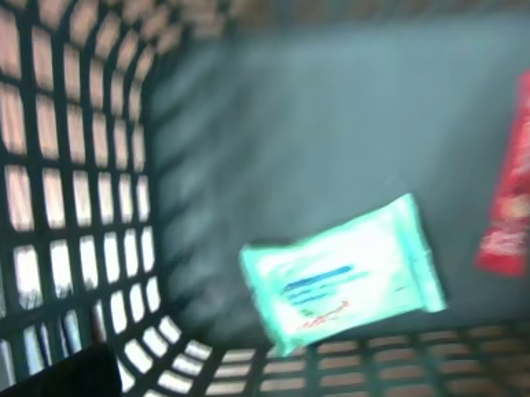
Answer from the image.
**Question:** How far into the scene is the pale green packet, counting from the camera? Round it. Say it as you would aloud.
**Answer:** thirty-one centimetres

**Question:** left or right of the gripper, the pale green packet?
**Answer:** right

